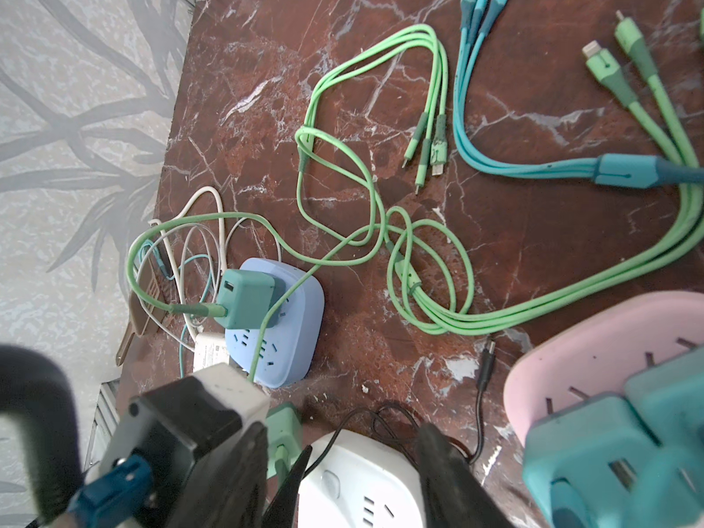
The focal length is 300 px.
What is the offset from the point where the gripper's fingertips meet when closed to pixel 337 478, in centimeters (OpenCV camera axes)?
(-0.5, 8.9, 11.3)

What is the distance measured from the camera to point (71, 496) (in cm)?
8.0

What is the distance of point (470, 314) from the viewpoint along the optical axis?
188 millimetres

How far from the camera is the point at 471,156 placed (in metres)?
0.201

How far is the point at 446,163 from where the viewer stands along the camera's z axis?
8.47 inches

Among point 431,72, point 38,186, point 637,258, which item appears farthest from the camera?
point 38,186

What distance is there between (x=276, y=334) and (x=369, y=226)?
11.7cm

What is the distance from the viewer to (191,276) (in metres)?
0.411

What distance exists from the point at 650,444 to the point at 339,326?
19.2cm

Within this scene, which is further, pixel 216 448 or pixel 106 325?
pixel 106 325

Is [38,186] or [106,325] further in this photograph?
[106,325]

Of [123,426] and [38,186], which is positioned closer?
[123,426]

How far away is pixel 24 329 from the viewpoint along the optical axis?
47.7cm

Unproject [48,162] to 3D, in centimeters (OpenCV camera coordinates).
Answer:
(-48.6, -15.2, 45.2)

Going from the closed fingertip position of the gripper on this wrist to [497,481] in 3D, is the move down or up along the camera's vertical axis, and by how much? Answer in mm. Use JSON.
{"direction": "down", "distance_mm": 69}

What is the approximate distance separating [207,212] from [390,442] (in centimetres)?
35.0

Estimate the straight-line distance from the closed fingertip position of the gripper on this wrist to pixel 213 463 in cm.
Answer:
4.1

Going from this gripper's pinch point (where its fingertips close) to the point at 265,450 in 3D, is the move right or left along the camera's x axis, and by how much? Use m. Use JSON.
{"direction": "left", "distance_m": 0.021}

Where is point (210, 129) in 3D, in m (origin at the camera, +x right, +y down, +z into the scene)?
(-0.205, -0.181, 0.419)

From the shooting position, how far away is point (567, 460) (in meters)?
0.102

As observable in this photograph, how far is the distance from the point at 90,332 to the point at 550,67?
758 mm

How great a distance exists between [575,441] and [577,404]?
38 mm

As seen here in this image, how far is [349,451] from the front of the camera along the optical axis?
206 millimetres

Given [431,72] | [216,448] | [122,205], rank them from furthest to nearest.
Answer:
[122,205] → [431,72] → [216,448]

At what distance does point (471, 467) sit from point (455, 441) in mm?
15

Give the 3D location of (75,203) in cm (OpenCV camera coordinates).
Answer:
(-47.6, -9.7, 48.9)

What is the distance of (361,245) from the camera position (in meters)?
0.248
